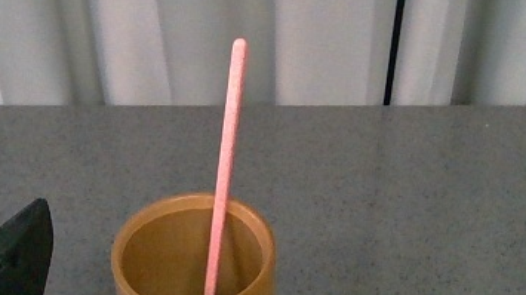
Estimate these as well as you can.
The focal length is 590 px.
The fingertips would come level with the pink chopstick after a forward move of 20 cm.
